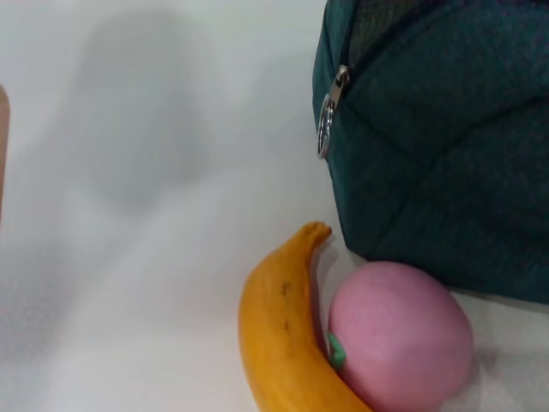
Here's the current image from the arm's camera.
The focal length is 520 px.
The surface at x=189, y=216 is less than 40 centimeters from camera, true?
Yep
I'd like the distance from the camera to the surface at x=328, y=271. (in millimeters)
258 millimeters, roughly.
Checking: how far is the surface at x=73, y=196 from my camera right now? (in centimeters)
I'd estimate 28.0 centimeters.
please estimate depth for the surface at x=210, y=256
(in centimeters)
Its depth is about 26.5 centimeters.
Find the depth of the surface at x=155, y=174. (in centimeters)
It's roughly 28.4 centimeters from the lens.
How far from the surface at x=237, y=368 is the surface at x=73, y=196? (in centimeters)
About 12.8 centimeters.
